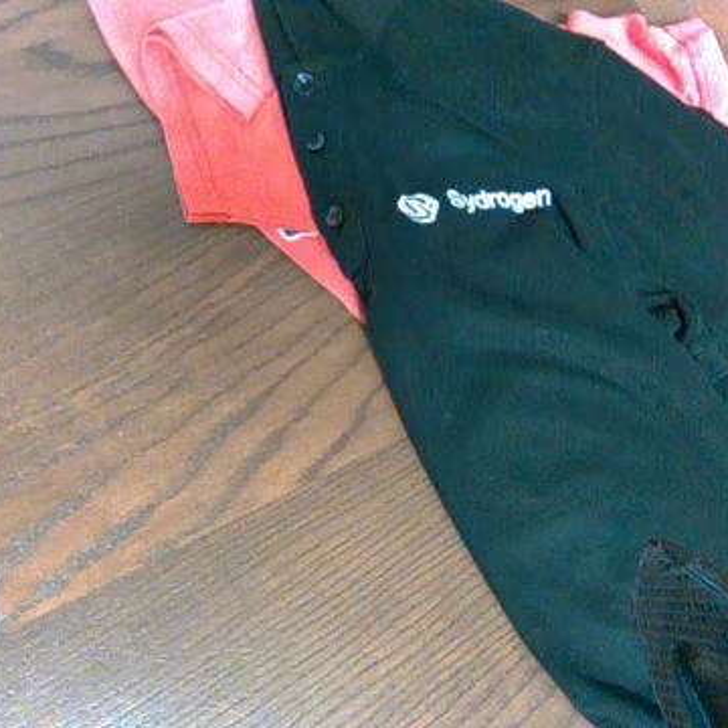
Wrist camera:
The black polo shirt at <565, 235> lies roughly 0.31 metres from the fingertips.
